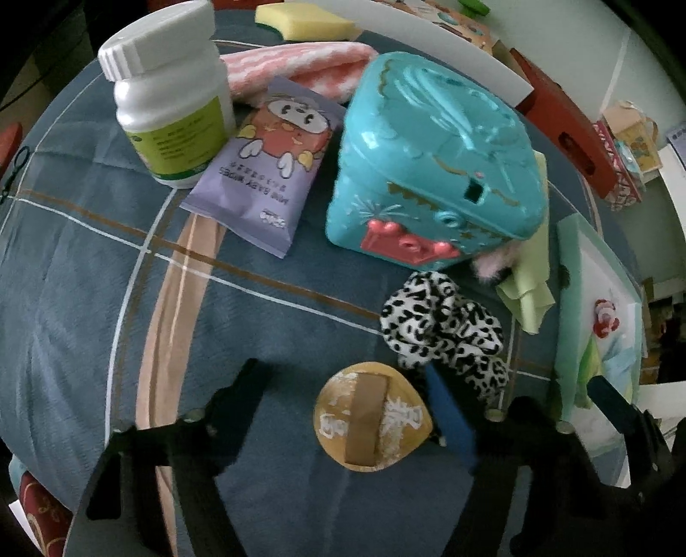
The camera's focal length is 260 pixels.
Depth reading at the point at 516,195? (Unit: meters) Answer: I'd say 0.069m.
camera distance: the point at 401,453 less than the point at 272,350? Reply YES or NO. Answer: YES.
Need depth of the leopard scrunchie at 442,321 from the camera. (Unit: meters) Answer: Roughly 0.125m from the viewpoint.
Depth estimate for the point at 350,351, please. (Unit: meters) Answer: I'd estimate 0.131m.
Please compute the straight-line distance between the point at 530,247 and the leopard scrunchie at 442,321. (Unit: meters) Answer: Straight line: 0.091m.
How far back from the lens is the point at 530,247? (Unit: meters) Answer: Close to 0.143m.
Estimate, in the real 3D scene, the distance from the point at 401,453 to the point at 350,351. (Unit: meters) Answer: About 0.056m apart.
distance from the point at 492,370 to the point at 393,120? (Unit: meters) Answer: Just about 0.119m.
